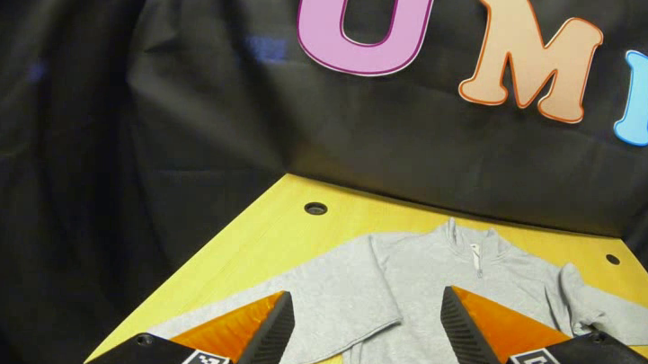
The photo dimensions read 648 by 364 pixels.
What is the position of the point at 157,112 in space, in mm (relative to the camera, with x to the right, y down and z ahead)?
(-419, -184, 609)

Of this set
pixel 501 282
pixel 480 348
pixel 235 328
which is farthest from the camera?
pixel 501 282

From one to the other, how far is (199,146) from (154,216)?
11.46 inches

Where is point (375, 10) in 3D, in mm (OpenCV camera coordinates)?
(88, -384, 466)

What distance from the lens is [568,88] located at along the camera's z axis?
415 millimetres

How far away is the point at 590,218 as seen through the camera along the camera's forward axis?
0.501 m

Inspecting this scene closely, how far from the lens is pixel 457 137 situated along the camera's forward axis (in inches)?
21.58

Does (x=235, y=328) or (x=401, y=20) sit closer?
(x=235, y=328)

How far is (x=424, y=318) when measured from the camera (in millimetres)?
358

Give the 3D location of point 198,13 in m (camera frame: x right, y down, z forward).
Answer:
(-0.315, -0.433, 0.518)

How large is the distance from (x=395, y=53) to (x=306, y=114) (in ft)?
0.816

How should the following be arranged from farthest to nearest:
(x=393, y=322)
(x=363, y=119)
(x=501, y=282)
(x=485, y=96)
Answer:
(x=363, y=119) > (x=485, y=96) > (x=501, y=282) > (x=393, y=322)

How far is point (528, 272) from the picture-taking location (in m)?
0.419

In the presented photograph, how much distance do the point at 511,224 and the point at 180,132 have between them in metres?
0.856

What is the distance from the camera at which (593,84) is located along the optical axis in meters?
0.382

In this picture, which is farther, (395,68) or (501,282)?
(395,68)

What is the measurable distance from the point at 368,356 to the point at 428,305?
0.140m

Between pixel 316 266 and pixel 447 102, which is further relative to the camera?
pixel 447 102

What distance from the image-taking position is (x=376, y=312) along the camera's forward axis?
359 millimetres

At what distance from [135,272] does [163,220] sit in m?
0.226

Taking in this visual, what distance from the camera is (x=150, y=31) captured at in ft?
1.679

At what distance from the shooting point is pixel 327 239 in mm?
527

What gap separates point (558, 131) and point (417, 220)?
15.64 inches
